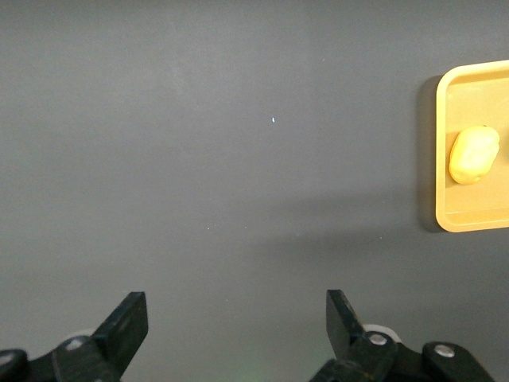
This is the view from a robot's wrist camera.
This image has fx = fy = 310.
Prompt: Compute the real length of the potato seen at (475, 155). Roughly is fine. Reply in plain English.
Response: Based on the photo, the length of the potato seen at (475, 155) is estimated at 9 centimeters.

